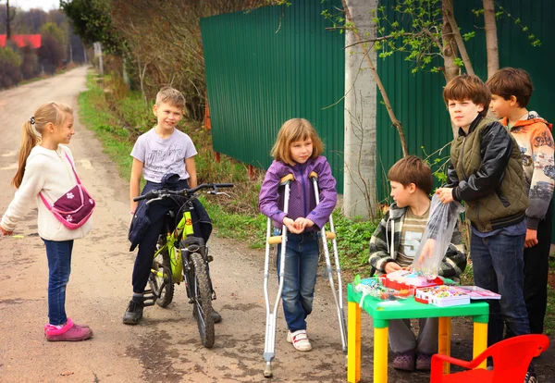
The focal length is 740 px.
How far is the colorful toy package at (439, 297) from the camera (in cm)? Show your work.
Endpoints: (415, 299), (469, 294)
Physical size ≈ 30.8 cm
Size in pixels = √((469 − 415)² + (299 − 294)²) = 54 px
Distance = focal length × physical size ÷ size in pixels = 740 × 30.8 ÷ 54 = 422.1 cm
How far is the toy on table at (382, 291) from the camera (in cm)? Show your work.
Endpoints: (359, 300), (413, 290)
Physical size ≈ 32.3 cm
Size in pixels = √((413 − 359)² + (300 − 290)²) = 55 px
Distance = focal length × physical size ÷ size in pixels = 740 × 32.3 ÷ 55 = 434.6 cm
